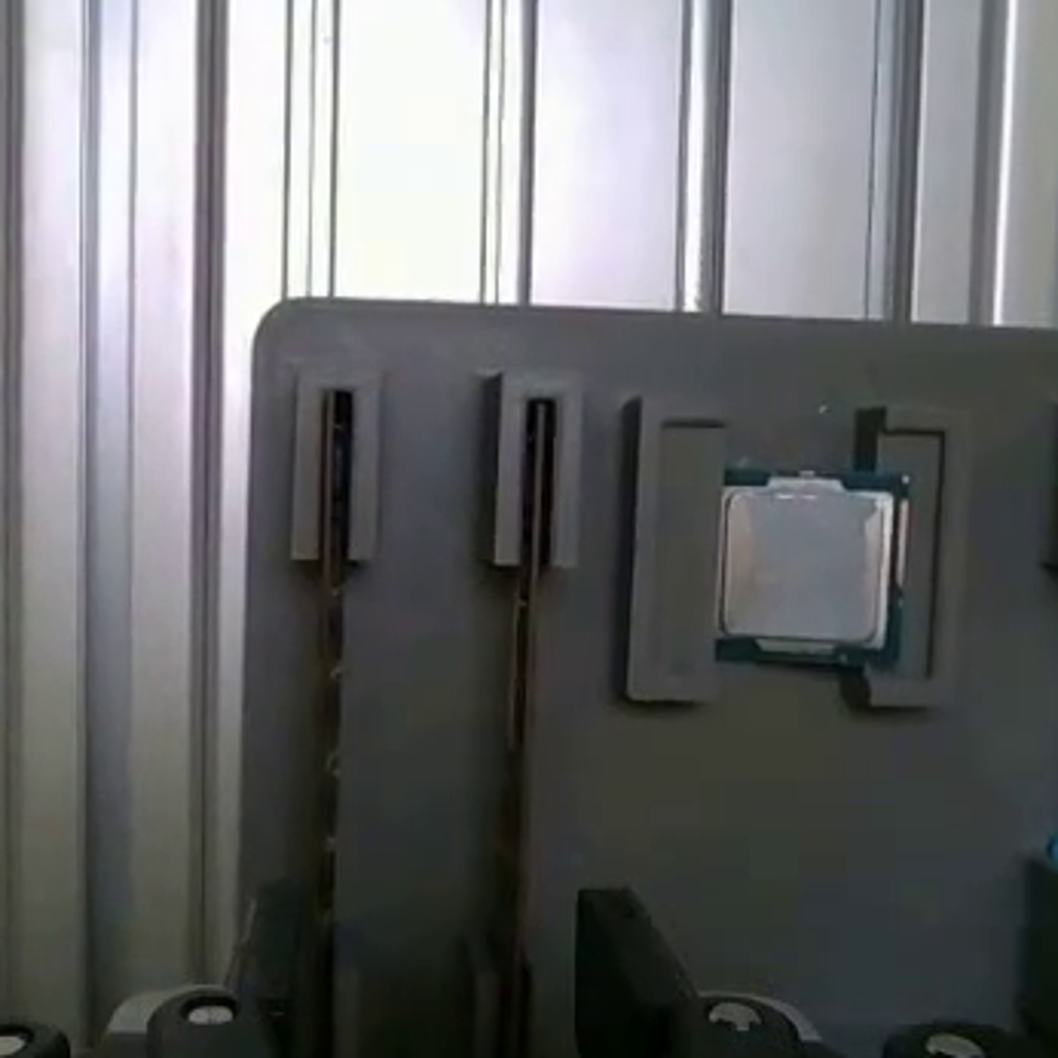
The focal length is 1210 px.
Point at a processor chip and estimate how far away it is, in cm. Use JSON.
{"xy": [808, 542], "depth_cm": 22.9}
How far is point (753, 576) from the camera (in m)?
0.232
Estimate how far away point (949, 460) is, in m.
0.228
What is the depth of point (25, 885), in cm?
24.6
